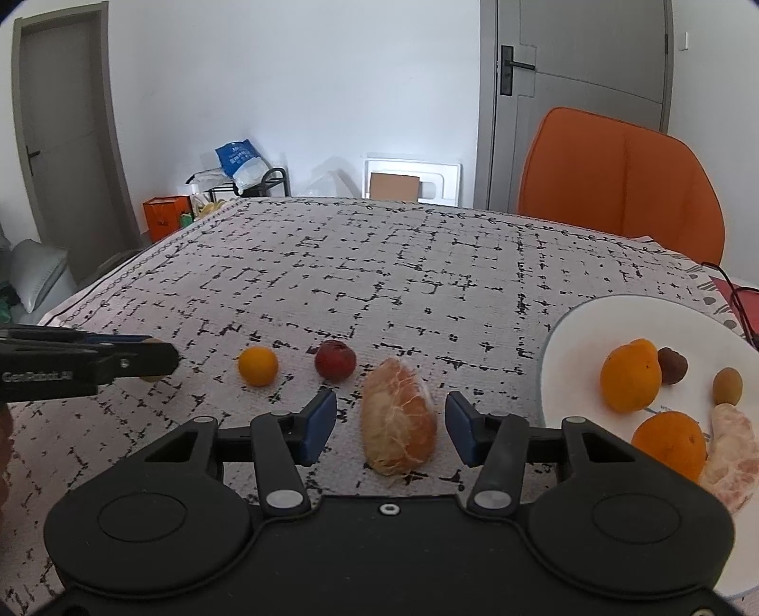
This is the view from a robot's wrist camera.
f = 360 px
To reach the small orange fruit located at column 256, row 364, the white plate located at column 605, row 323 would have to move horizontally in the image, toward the left.
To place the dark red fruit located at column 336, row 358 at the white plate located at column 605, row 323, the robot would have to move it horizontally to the right in the image.
